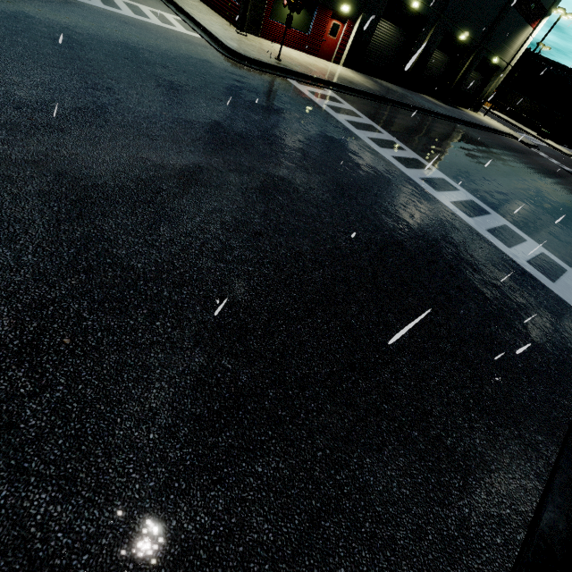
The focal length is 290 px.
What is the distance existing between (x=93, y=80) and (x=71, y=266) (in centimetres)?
570

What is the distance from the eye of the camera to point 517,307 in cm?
617

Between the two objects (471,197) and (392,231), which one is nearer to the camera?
(392,231)

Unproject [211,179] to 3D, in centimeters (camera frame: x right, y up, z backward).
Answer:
(-140, 200, -537)

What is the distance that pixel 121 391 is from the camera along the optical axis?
256 centimetres

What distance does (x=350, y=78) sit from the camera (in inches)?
717

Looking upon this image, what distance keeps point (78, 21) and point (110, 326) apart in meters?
11.1

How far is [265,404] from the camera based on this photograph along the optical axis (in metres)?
2.93

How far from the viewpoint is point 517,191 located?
14.1 m

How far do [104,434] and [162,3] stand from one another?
20.7m

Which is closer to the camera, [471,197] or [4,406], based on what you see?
[4,406]

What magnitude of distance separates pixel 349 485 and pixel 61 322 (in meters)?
3.18

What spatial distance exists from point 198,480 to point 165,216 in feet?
11.2

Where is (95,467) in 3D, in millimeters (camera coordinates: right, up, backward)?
(-1446, -1379, -2168)

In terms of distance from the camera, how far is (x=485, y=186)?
41.1ft

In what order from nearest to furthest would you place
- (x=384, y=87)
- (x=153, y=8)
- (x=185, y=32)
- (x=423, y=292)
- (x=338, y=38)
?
(x=423, y=292) < (x=185, y=32) < (x=153, y=8) < (x=338, y=38) < (x=384, y=87)

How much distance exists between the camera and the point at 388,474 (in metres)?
2.89

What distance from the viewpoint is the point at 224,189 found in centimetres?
528

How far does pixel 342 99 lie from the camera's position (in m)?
14.3

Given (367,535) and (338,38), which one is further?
(338,38)

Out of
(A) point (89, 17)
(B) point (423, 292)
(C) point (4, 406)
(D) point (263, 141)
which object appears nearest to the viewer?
(C) point (4, 406)

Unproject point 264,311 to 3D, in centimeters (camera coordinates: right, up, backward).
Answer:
(-28, -33, -372)

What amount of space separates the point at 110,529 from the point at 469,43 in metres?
38.1
